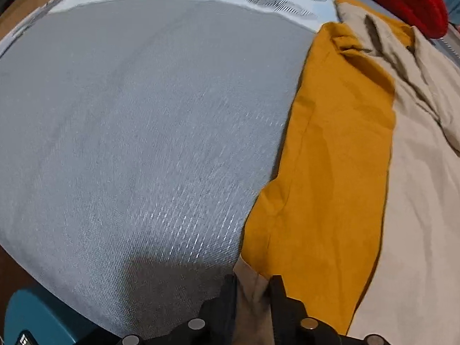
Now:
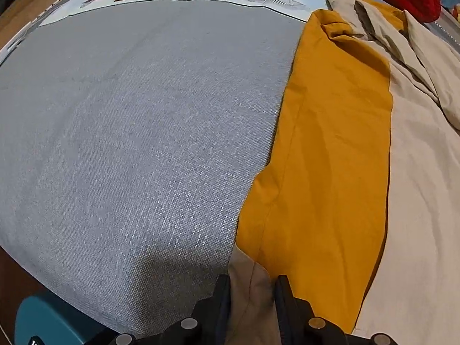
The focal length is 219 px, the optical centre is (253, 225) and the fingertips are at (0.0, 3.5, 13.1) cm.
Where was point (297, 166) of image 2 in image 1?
[302, 181]
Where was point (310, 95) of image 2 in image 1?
[318, 110]
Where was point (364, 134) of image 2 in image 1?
[367, 151]
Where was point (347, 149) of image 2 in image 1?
[351, 166]
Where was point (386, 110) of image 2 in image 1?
[388, 128]
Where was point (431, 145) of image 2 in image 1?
[429, 164]
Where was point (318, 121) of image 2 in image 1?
[324, 136]
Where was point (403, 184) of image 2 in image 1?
[400, 202]
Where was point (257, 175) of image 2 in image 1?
[263, 187]
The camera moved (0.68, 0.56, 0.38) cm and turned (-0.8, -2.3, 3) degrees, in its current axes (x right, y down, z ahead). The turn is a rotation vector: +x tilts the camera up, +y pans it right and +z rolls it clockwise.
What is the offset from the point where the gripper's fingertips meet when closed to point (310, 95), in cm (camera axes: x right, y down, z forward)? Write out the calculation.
In image 1: (318, 110)
Lens distortion: too large to triangulate
Depth ≈ 14.9 cm
Right of the camera ≈ 4.6 cm
Down from the camera ≈ -10.4 cm
Offset = (right, down, depth) - fingertips = (4.6, -10.4, 14.9) - (0.0, 3.5, 13.1) = (4.6, -13.9, 1.8) cm
If I closed now, would that point be between the fingertips? no
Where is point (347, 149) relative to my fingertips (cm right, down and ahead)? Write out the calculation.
In image 1: (351, 166)
Lens distortion: too large to triangulate
Depth ≈ 14.5 cm
Right of the camera ≈ 7.0 cm
Down from the camera ≈ -5.7 cm
Offset = (right, down, depth) - fingertips = (7.0, -5.7, 14.5) - (0.0, 3.5, 13.1) = (7.0, -9.2, 1.4) cm
If I closed now, would that point be between the fingertips? no
